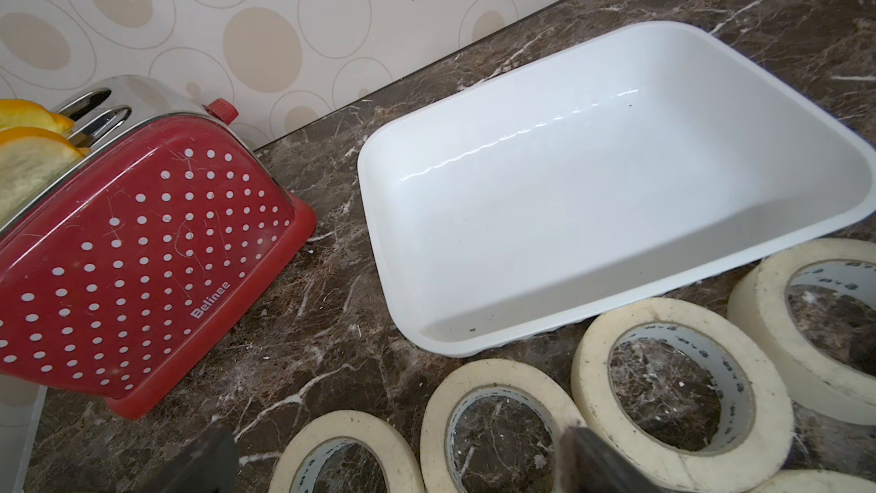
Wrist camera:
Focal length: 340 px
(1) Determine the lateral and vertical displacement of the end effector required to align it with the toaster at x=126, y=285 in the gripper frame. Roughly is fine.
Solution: 22 centimeters left, 6 centimeters down
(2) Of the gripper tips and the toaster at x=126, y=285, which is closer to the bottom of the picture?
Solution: the gripper tips
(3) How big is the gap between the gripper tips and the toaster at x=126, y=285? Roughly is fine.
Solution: approx. 29 centimeters
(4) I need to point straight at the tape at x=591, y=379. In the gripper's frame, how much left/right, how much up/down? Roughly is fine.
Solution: 14 centimeters right, 10 centimeters down
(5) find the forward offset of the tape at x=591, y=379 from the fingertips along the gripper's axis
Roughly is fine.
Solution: approx. 11 centimeters
